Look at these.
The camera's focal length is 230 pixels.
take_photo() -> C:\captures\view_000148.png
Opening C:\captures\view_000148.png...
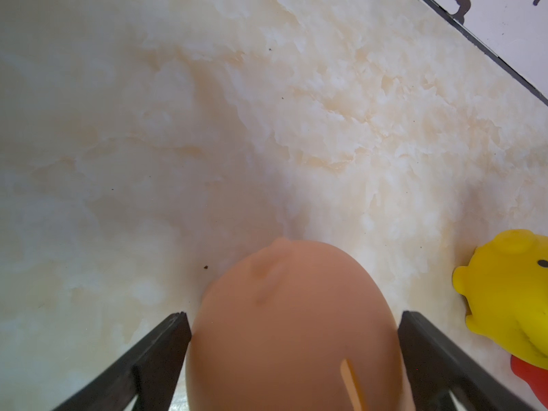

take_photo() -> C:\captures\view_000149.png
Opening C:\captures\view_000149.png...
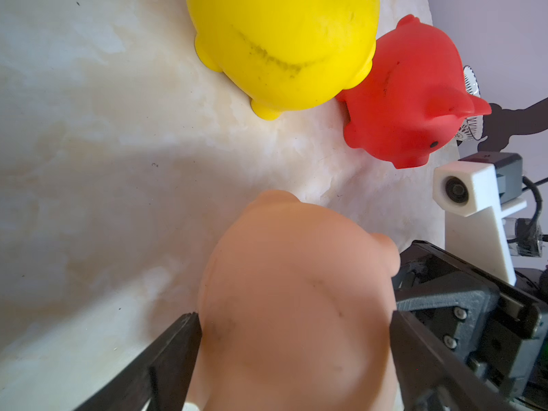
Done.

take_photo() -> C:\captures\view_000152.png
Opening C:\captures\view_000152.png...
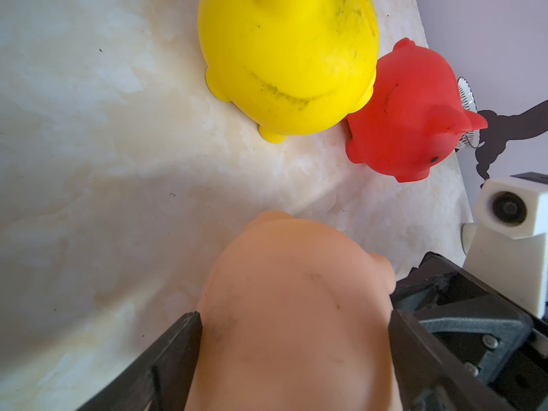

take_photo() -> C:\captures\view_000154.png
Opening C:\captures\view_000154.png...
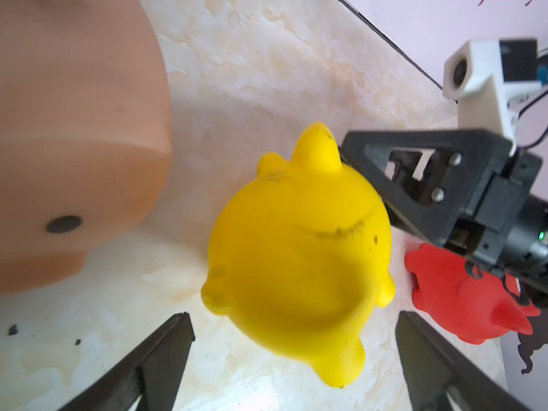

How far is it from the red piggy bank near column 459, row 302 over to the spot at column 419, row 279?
~5.0 cm

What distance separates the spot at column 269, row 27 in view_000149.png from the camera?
~10.6 cm

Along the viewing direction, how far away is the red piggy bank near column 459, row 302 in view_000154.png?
~24.2 cm

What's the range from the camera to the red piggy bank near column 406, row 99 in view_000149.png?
~17.7 cm

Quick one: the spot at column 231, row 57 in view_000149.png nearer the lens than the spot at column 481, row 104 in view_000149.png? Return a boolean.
true

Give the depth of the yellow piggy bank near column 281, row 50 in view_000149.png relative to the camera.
~11.3 cm

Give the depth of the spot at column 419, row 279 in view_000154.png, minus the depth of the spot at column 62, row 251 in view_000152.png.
16.7 cm

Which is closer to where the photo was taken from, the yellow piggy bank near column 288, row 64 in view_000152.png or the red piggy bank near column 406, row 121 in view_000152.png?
the yellow piggy bank

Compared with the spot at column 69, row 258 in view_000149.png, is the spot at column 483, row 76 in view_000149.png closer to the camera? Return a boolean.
false

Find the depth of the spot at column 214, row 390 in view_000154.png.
~15.9 cm

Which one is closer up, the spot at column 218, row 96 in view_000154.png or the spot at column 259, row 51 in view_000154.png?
the spot at column 218, row 96 in view_000154.png

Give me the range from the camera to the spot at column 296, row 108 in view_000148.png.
~18.4 cm

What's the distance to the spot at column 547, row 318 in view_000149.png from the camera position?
~12.9 cm

